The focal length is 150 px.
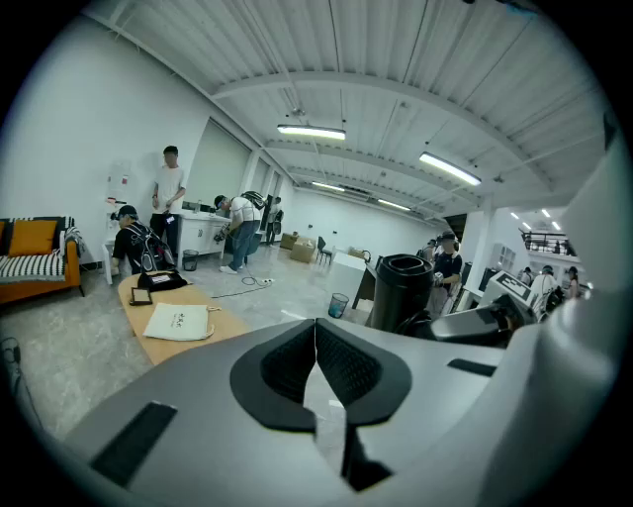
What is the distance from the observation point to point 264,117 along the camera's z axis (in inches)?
87.75

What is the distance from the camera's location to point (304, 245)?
162.90 inches

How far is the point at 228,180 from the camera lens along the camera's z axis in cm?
290.8

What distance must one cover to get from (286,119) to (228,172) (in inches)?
65.36

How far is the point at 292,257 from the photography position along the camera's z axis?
417.3 centimetres

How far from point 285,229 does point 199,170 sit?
10.929 feet

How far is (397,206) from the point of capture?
4618mm

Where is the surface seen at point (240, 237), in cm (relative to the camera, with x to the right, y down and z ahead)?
(-114.2, -18.8, 214.3)

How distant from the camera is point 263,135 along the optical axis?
9.551 ft

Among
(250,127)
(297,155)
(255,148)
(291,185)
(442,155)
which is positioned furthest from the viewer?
(291,185)

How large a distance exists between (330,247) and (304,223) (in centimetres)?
123.1

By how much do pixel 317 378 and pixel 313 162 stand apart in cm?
474.6

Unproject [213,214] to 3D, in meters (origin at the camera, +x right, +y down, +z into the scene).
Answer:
(-1.990, -0.683, 2.536)

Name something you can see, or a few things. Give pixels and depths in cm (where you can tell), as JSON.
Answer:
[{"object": "bag", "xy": [180, 322]}, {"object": "dryer", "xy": [401, 289], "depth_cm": 16.3}]

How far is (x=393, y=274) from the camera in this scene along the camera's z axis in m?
0.168

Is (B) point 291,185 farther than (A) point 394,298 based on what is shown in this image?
Yes

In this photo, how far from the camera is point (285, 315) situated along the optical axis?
161.4 cm

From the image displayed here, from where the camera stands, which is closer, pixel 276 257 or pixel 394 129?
pixel 394 129
